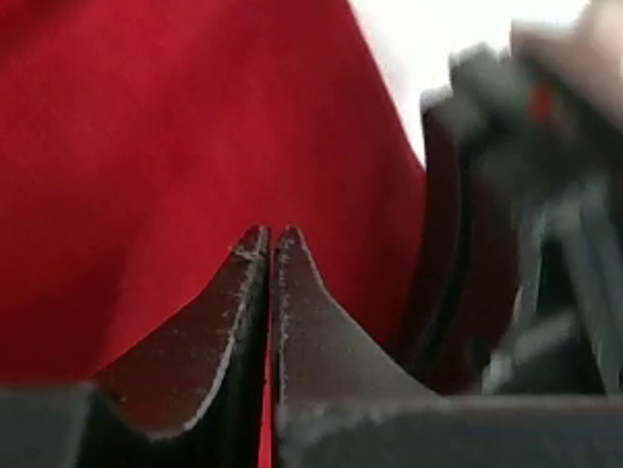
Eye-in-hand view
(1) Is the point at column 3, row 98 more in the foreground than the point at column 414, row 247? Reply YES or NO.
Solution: YES
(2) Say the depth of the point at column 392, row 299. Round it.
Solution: 23 centimetres
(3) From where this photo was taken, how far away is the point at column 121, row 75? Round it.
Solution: 15 centimetres
